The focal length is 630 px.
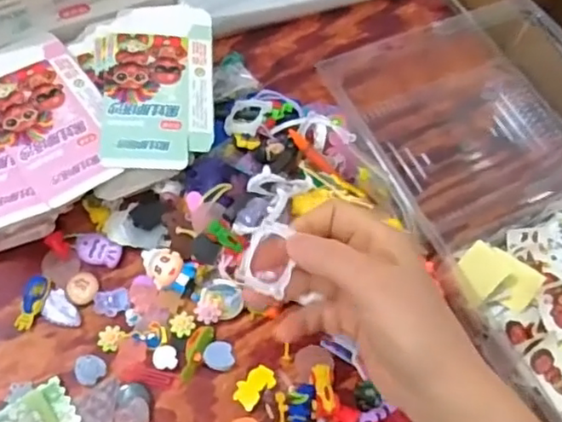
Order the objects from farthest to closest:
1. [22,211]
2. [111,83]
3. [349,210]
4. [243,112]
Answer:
[243,112], [111,83], [22,211], [349,210]

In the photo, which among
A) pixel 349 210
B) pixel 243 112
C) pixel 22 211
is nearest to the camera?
pixel 349 210

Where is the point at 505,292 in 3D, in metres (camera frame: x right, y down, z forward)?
(0.151, 0.055, 0.445)

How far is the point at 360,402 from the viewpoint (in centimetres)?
42.9

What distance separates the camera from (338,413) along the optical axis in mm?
423

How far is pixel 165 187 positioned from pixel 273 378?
0.532 feet

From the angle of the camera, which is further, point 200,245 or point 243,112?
point 243,112

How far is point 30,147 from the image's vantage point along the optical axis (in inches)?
17.29

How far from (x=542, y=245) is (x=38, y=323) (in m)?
0.362

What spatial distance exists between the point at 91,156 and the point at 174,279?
108 mm

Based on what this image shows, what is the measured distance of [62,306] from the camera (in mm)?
440

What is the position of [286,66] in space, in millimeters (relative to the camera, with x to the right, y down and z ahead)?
(4, -132, 572)

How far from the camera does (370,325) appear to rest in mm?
327

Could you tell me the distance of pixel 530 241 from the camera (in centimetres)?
46.0

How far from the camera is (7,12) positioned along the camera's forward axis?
47.8 cm

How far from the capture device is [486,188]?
1.710 feet

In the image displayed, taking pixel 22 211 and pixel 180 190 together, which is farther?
pixel 180 190

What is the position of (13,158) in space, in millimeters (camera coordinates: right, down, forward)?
(-193, -38, 436)

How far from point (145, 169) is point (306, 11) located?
0.798ft

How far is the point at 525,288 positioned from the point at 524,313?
1.6 cm

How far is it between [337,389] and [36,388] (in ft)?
0.668

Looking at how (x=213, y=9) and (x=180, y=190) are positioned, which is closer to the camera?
(x=180, y=190)

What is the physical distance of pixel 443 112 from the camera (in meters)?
0.553
